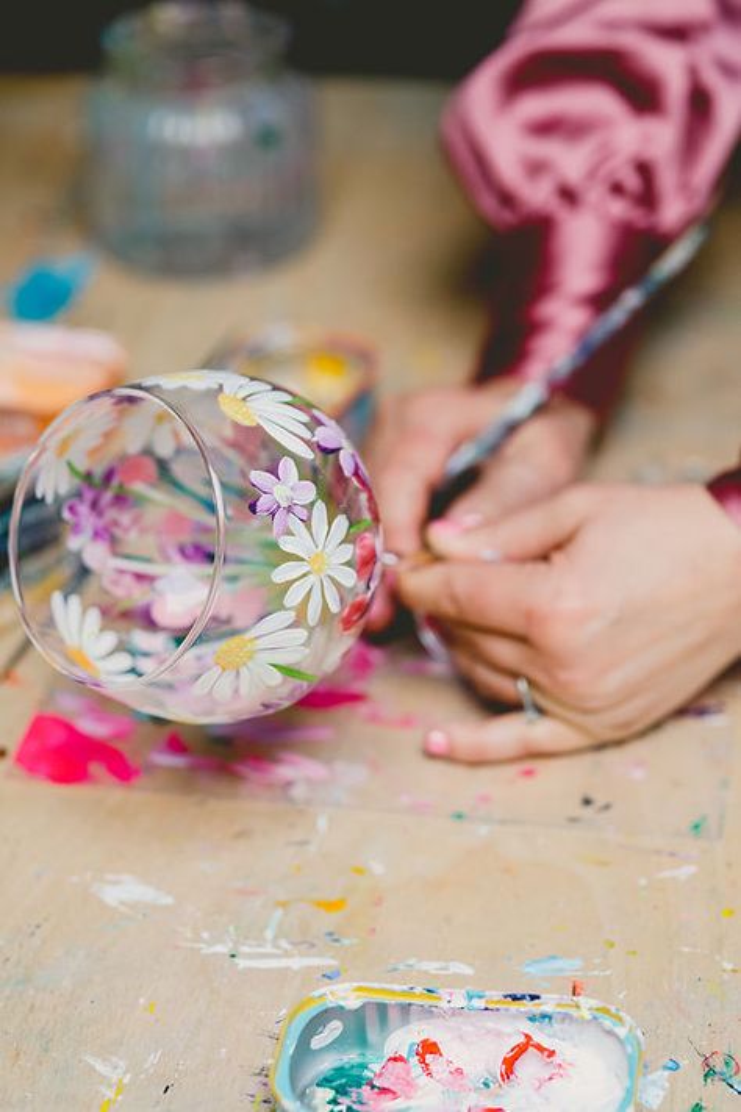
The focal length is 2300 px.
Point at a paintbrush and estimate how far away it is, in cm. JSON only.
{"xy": [562, 369], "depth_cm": 75.7}
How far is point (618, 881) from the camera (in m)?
0.61
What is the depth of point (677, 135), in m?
0.79
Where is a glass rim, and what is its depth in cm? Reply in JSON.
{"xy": [218, 546], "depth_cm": 57.6}
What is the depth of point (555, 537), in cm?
66.0
